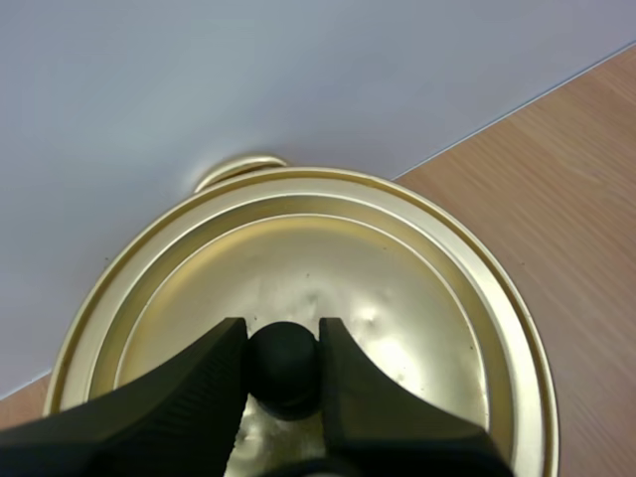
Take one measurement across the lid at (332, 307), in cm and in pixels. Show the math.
True size ≈ 16.3 cm
Opposite edges: (102, 276), (537, 335)
Size in the image = sqrt((537 - 102)^2 + (335 - 276)^2) = 439 px
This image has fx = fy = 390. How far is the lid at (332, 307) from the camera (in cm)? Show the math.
Depth = focal length * true size / size in the image = 390 * 16.3 / 439 = 14.5 cm
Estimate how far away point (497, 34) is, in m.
0.207
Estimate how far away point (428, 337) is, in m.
0.145
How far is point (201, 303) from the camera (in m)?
0.151
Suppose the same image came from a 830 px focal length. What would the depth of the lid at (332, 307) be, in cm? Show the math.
Depth = focal length * true size / size in the image = 830 * 16.3 / 439 = 30.8 cm
